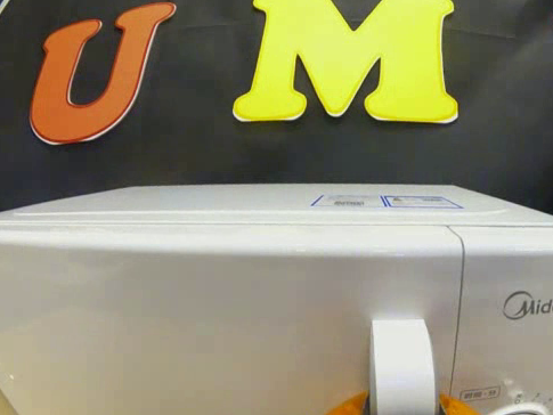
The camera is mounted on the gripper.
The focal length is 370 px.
How far is the surface at [419, 388] from me, looking through this camera in cm? Tell me briefly.
Answer:
The distance between the lens and the surface at [419, 388] is 9.4 cm.
Let me check the distance from the surface at [416, 355] to the surface at [349, 7]. Use cm. Tell me briefly.
Answer:
A string stretched from the surface at [416, 355] to the surface at [349, 7] would measure 61.3 cm.
Give the depth of the surface at [416, 355] relative to the camera. Use cm. Tell me briefly.
Answer:
The surface at [416, 355] sits 10.1 cm from the camera.
